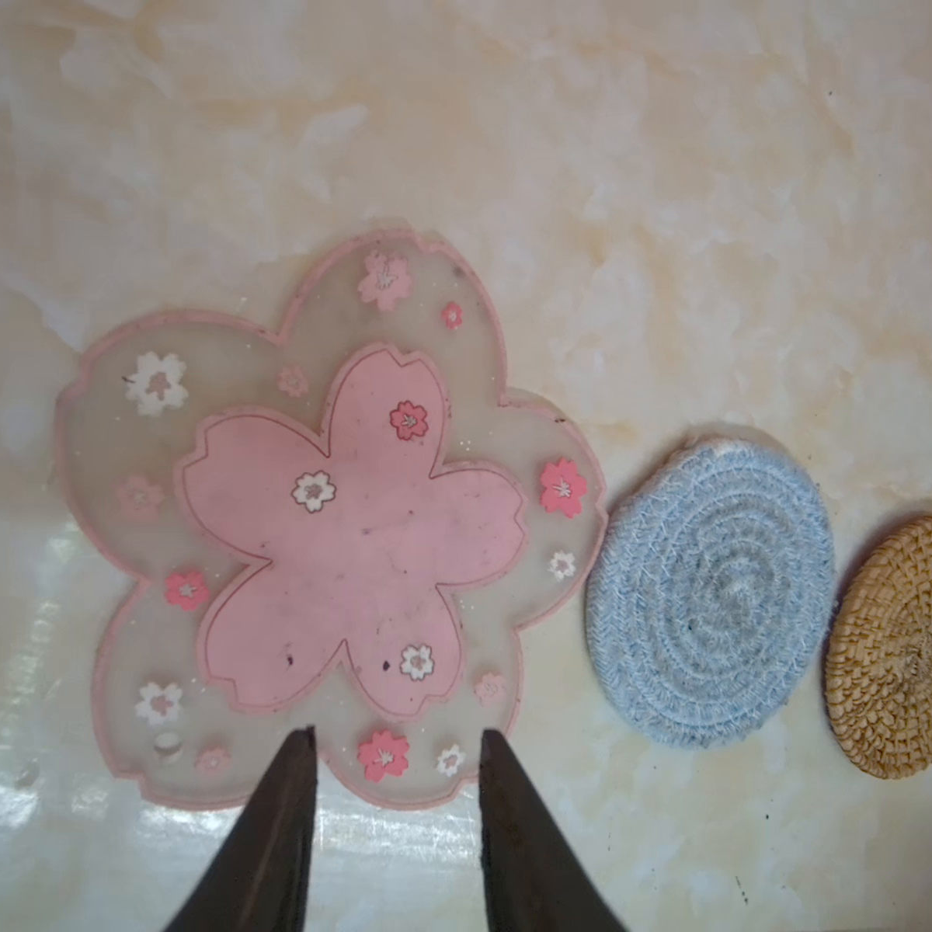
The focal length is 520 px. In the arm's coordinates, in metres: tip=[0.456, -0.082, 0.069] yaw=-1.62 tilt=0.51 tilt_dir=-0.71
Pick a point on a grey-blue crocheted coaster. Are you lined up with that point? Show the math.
Grey-blue crocheted coaster: at (709, 598)
Where the gripper would land: (336, 636)
Error right in the picture ≈ 0.130 m
Error up in the picture ≈ -0.003 m
Picture right, in the arm's axes = (cos(yaw), sin(yaw)) = (cos(-1.62), sin(-1.62)) = (-0.049, -0.999)
Picture up, in the arm's axes = (-sin(yaw), cos(yaw)) = (0.999, -0.049)
Move = error right × picture right + error up × picture up = 0.130 × (-0.049, -0.999) + (-0.003) × (0.999, -0.049) = (-0.009, -0.130) m
Target = tip + move = (0.456, -0.082) + (-0.009, -0.130) = (0.447, -0.212) m
Distance to move = √((-0.009)² + (-0.130)²) = 0.130 m
Lined up (within 0.02 m)? 0.130 ≥ 0.02, so no
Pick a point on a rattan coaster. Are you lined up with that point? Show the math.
Rattan coaster: at (911, 647)
Where the gripper would land: (336, 636)
Error right in the picture ≈ 0.245 m
Error up in the picture ≈ -0.034 m
Picture right, in the arm's axes = (cos(yaw), sin(yaw)) = (cos(-1.62), sin(-1.62)) = (-0.049, -0.999)
Picture up, in the arm's axes = (-sin(yaw), cos(yaw)) = (0.999, -0.049)
Move = error right × picture right + error up × picture up = 0.245 × (-0.049, -0.999) + (-0.034) × (0.999, -0.049) = (-0.046, -0.243) m
Target = tip + move = (0.456, -0.082) + (-0.046, -0.243) = (0.410, -0.325) m
Distance to move = √((-0.046)² + (-0.243)²) = 0.247 m
Lined up (within 0.02 m)? 0.247 ≥ 0.02, so no
